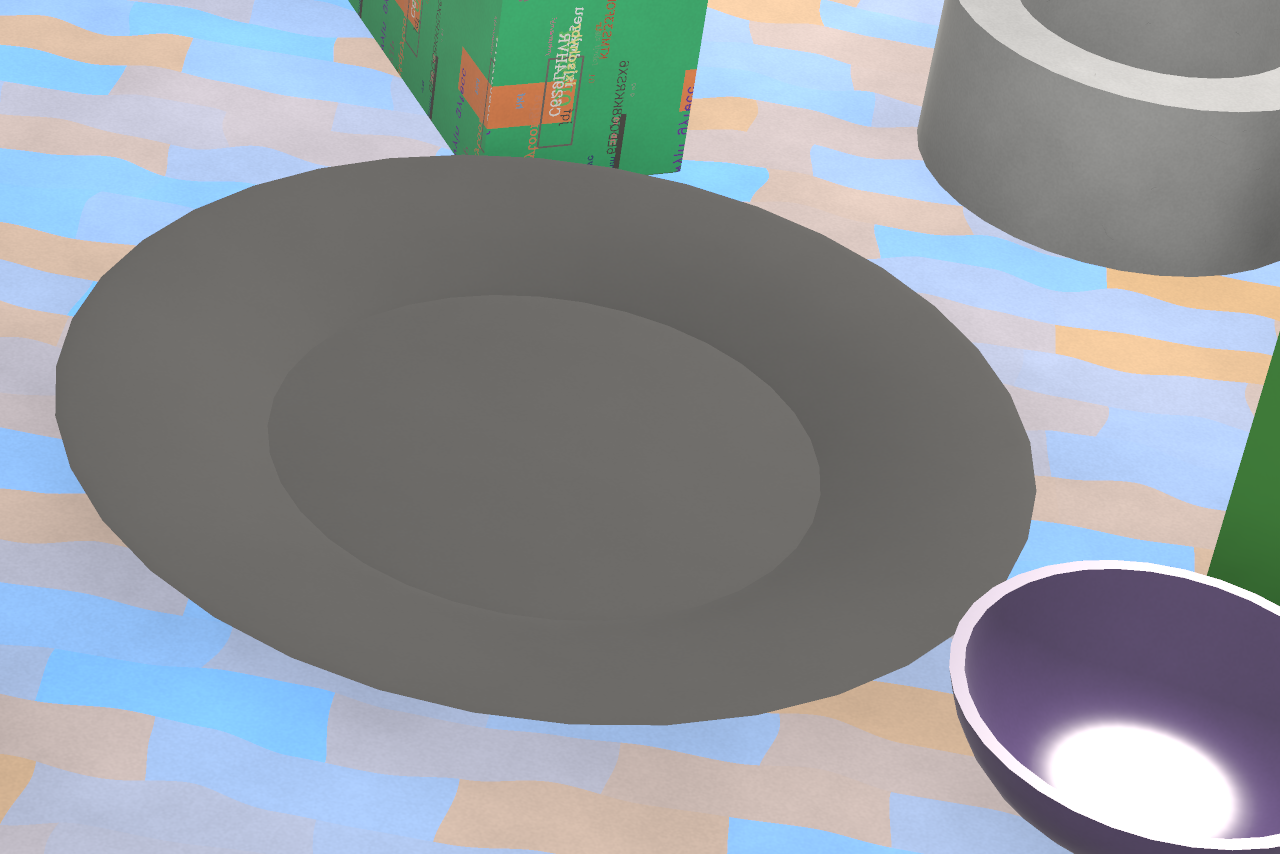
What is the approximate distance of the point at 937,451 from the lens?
68.7cm

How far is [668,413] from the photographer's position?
27.52 inches

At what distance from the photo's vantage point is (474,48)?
2.511 ft

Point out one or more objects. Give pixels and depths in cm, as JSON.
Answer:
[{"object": "plate", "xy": [544, 440], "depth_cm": 68.4}]

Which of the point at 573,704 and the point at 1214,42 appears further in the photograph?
the point at 1214,42

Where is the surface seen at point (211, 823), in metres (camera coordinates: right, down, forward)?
(-0.079, 0.074, 0.575)

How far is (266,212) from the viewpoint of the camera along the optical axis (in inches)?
28.64

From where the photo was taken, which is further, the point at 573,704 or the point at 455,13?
the point at 455,13

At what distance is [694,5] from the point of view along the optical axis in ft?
2.519

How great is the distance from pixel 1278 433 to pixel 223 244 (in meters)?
0.244

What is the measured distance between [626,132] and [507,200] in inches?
1.87

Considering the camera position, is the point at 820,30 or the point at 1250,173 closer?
the point at 1250,173

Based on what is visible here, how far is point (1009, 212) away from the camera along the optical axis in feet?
2.594

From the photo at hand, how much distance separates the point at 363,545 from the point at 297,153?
0.547ft

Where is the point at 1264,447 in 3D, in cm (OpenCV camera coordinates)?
(12.8, 0.4, 63.6)

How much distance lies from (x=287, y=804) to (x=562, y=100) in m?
0.245

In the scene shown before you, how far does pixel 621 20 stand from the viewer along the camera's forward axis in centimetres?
76.1

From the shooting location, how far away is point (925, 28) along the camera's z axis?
0.883 m
